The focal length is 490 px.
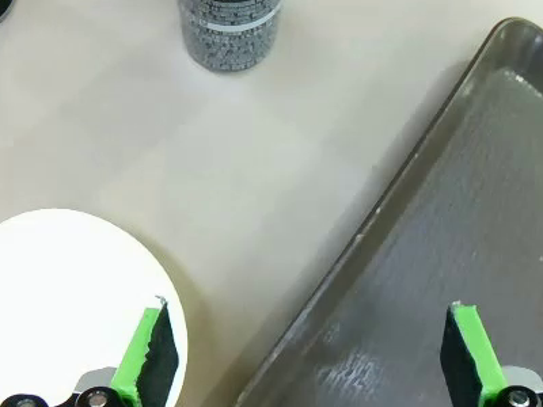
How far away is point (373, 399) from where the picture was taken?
0.789 feet

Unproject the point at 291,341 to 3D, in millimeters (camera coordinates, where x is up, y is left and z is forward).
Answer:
(-64, -9, 222)

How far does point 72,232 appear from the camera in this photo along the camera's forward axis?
0.20m

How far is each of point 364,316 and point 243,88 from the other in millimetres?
136

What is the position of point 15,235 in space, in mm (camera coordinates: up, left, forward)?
(-15, 111, 193)

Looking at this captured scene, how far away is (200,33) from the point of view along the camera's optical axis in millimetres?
213

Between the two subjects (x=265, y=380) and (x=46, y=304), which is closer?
(x=46, y=304)

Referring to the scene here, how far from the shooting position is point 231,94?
25.7 centimetres

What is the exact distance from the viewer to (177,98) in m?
0.26

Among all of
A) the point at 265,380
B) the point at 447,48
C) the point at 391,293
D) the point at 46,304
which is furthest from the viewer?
the point at 447,48

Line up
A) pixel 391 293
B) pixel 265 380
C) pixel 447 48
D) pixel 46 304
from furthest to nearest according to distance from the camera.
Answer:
pixel 447 48 > pixel 391 293 > pixel 265 380 > pixel 46 304

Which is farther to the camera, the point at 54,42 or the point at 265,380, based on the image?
the point at 54,42

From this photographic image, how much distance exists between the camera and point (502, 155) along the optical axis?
10.24 inches

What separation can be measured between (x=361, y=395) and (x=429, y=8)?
0.23 metres

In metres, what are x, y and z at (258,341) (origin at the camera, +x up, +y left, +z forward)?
(-0.070, 0.007, 0.243)

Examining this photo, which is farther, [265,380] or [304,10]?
[304,10]

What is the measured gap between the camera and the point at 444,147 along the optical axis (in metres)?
0.26

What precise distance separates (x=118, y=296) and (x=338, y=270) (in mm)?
99

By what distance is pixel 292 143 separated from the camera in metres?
0.26

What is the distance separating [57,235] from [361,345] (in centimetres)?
15.6

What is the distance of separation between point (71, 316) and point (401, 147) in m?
0.19

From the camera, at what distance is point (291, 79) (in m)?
0.26

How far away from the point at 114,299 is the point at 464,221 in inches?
7.20
